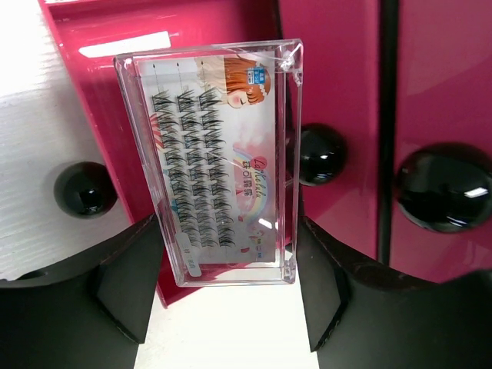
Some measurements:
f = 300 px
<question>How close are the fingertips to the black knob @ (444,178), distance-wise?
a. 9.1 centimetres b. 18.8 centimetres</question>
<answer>a. 9.1 centimetres</answer>
